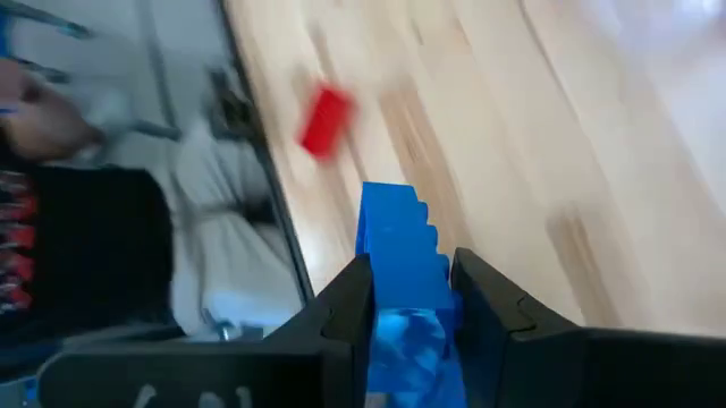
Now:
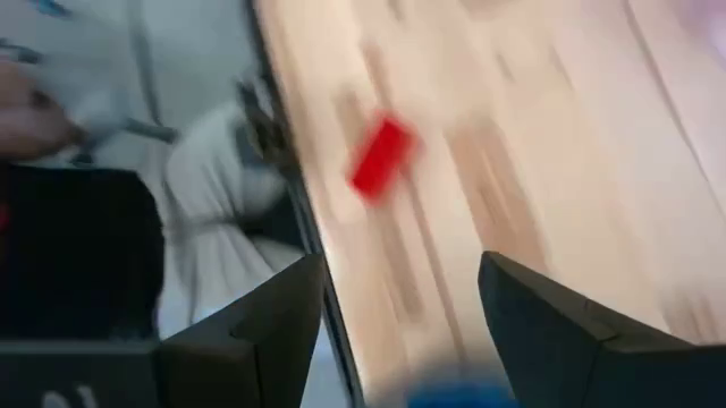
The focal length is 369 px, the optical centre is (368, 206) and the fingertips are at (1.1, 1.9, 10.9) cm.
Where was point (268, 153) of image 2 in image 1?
[233, 126]
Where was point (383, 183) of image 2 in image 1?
[330, 143]
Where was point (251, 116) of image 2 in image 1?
[219, 95]
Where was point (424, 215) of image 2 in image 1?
[362, 167]
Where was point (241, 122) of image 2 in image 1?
[211, 102]
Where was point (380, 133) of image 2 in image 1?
[321, 99]
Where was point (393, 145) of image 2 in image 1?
[334, 110]
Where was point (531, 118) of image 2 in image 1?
[439, 74]
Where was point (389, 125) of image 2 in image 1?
[329, 92]
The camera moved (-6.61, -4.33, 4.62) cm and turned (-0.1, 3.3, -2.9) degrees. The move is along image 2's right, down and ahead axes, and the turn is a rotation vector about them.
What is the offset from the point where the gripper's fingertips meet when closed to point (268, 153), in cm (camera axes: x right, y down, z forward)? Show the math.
Match in image 1: (233, 126)
Lens distortion: small
Without the rotation = (233, 126) rotated by (0.1, -3.3, 2.9) degrees = (213, 116)
Shift in x = 213 - 268 = -55 px
Pixels from centre = 213 - 368 = -155 px
Depth = (focal length · move right - pixels from centre · move ahead) / shift = (369 · (-6.61) - (-155) · 4.62) / (-55) = (-2439.09 - (-716.1)) / (-55) = -1722.99 / (-55) = 31.3 cm
Right of the camera = (x - centre x) · depth / focal length = (268 - 368) · 31.3 / 369 = -8.5 cm
Down from the camera = (y - centre y) · depth / focal length = (153 - 206) · 31.3 / 369 = -4.5 cm
From the fingertips = (right, down, depth) - fingertips = (-8.5, -4.5, 31.3) - (1.1, 1.9, 10.9) = (-9.6, -6.4, 20.4) cm
Between the fingers? no
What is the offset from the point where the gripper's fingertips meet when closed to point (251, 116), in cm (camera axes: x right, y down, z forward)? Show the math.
Match in image 1: (219, 95)
Lens distortion: small
Without the rotation = (219, 95) rotated by (0.1, -3.3, 2.9) degrees = (200, 83)
Shift in x = 200 - 251 = -51 px
Pixels from centre = 200 - 368 = -168 px
Depth = (focal length · move right - pixels from centre · move ahead) / shift = (369 · (-6.61) - (-168) · 4.62) / (-51) = (-2439.09 - (-776.16)) / (-51) = -1662.93 / (-51) = 32.6 cm
Right of the camera = (x - centre x) · depth / focal length = (251 - 368) · 32.6 / 369 = -10.3 cm
Down from the camera = (y - centre y) · depth / focal length = (116 - 206) · 32.6 / 369 = -8.0 cm
From the fingertips = (right, down, depth) - fingertips = (-10.3, -8.0, 32.6) - (1.1, 1.9, 10.9) = (-11.4, -9.9, 21.7) cm
Between the fingers? no
